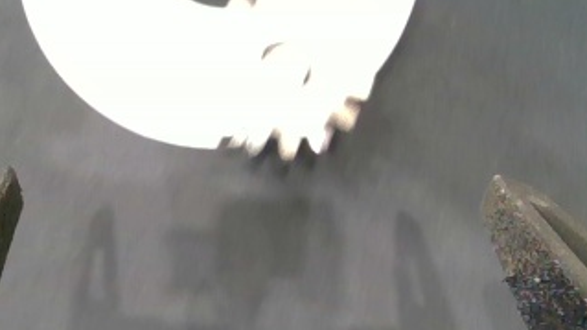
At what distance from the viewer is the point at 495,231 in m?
0.128

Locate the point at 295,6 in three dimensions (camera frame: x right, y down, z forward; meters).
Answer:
(0.000, -0.056, 0.219)

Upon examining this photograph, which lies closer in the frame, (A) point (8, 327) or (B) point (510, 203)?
(B) point (510, 203)

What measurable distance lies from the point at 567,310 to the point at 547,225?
0.056 feet

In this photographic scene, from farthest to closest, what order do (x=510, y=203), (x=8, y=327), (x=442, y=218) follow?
(x=442, y=218) → (x=8, y=327) → (x=510, y=203)

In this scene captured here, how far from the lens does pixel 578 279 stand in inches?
3.93

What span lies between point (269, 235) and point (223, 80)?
0.186ft

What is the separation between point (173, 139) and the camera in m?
0.208

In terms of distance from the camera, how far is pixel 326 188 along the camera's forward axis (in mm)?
217

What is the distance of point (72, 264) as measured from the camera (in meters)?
0.201

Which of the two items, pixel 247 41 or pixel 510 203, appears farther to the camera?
pixel 247 41

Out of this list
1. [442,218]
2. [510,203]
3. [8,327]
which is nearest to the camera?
[510,203]

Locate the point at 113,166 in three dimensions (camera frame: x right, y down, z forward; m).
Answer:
(-0.064, 0.001, 0.207)

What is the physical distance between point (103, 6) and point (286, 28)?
6.5 centimetres

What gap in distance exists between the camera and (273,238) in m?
0.212

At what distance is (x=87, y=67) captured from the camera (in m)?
0.206

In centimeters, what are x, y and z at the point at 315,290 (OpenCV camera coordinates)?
(0.7, 4.4, 21.2)

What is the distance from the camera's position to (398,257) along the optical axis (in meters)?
0.218

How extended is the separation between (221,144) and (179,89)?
0.025m

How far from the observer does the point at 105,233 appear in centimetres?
20.4

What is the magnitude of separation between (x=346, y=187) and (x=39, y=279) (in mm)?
114

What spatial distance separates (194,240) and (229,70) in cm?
6.1

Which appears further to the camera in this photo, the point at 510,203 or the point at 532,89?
the point at 532,89
